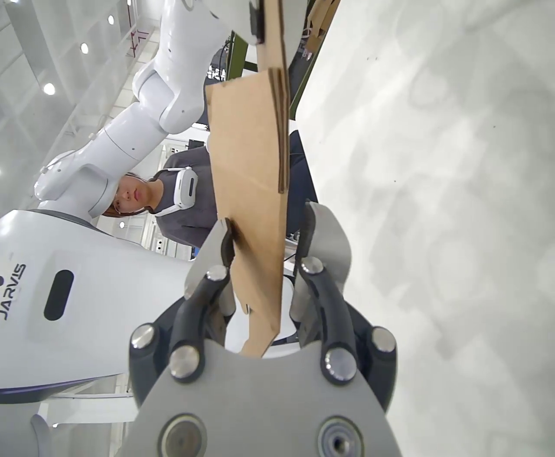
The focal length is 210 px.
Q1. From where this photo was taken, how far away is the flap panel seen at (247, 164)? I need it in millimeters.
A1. 104

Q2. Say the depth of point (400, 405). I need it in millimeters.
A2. 236

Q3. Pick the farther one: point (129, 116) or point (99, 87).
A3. point (99, 87)

